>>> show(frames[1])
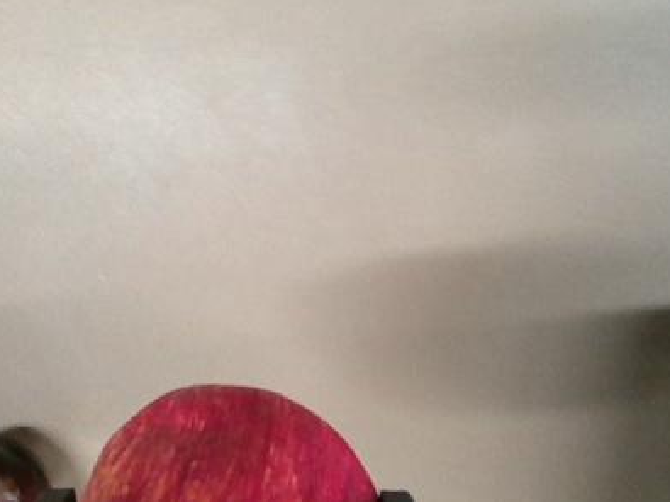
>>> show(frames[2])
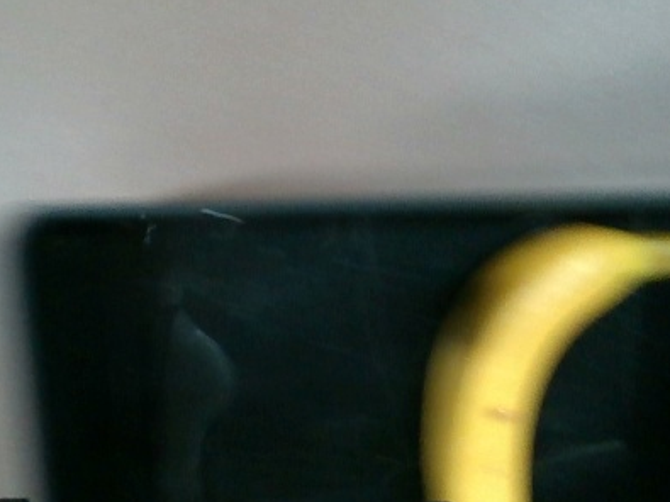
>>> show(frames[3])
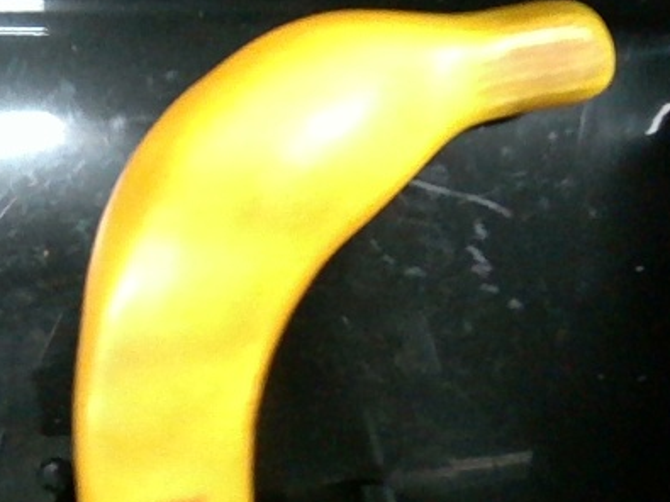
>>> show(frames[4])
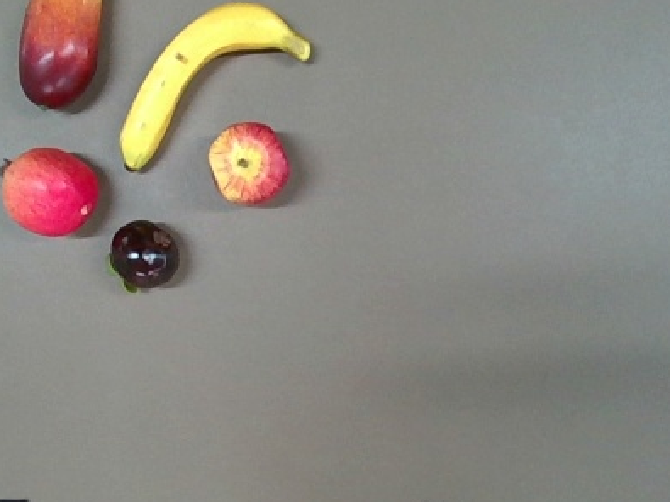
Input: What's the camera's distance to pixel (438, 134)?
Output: 23.8 in from the camera.
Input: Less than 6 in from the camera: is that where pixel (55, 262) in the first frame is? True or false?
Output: False
